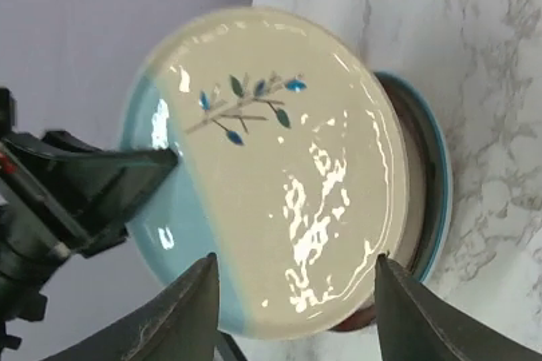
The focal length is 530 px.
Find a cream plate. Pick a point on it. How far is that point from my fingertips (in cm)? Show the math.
Where the fingertips would meet: at (297, 269), depth ~ 14.9 cm
Cream plate: at (287, 185), depth ~ 32.7 cm
Ahead = object depth - fingertip depth = 32.7 - 14.9 = 17.8 cm
Right of the fingertips ~ -0.9 cm
Down from the fingertips ~ -2.8 cm
Distance = sqrt(ahead**2 + right**2 + down**2) = sqrt(17.8**2 + (-0.9)**2 + (-2.8)**2) = 18.0 cm
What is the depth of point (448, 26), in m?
0.380
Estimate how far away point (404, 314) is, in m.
0.105
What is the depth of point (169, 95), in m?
0.345
